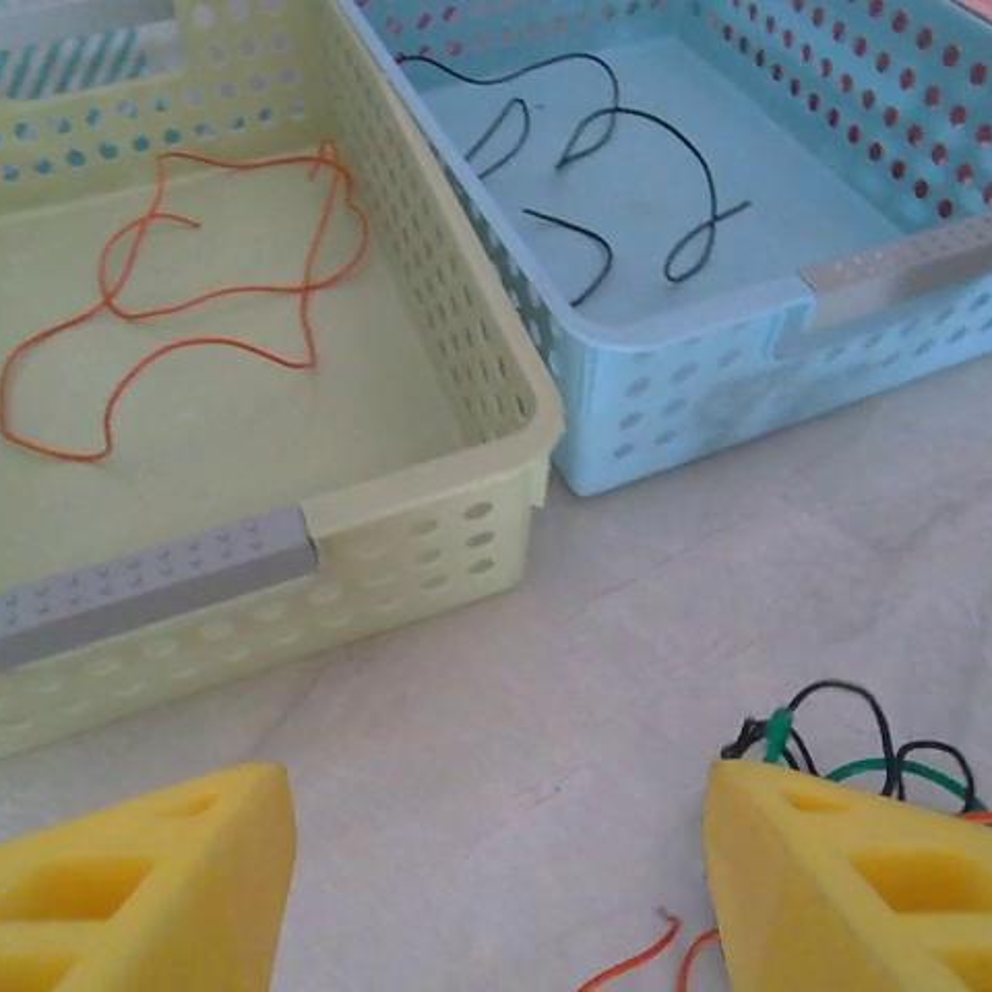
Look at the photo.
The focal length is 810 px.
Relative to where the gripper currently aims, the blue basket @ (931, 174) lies 7.0 inches to the right and 1.9 inches up.
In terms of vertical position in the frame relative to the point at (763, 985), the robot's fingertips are further up.
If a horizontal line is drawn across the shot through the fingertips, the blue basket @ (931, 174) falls above it.
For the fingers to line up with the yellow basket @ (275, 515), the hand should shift 1.8 inches to the left.
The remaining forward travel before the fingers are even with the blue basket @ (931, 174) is 11.1 inches.
